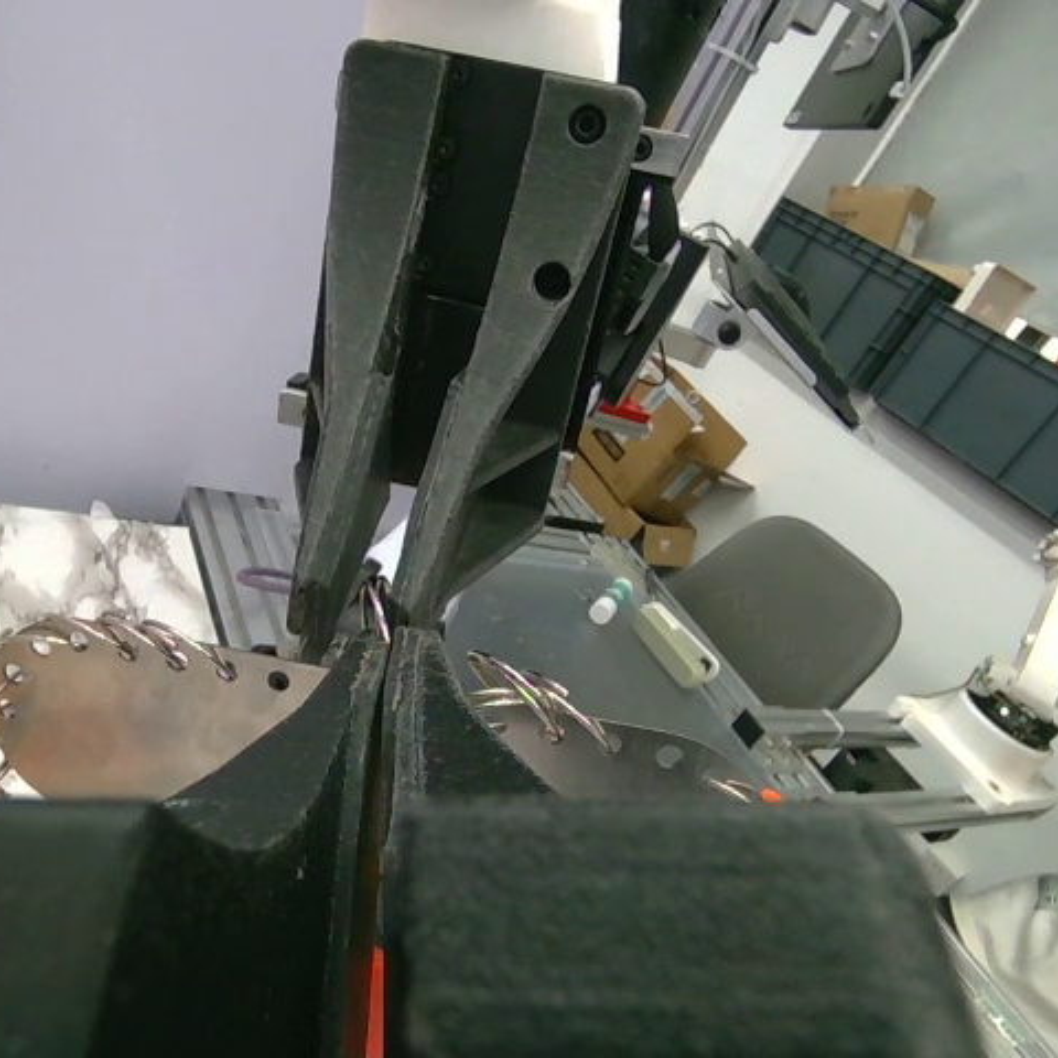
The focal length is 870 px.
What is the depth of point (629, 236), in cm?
20.4
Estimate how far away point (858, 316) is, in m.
2.421
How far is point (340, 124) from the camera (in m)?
0.178
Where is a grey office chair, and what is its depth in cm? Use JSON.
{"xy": [792, 618], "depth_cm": 155.4}
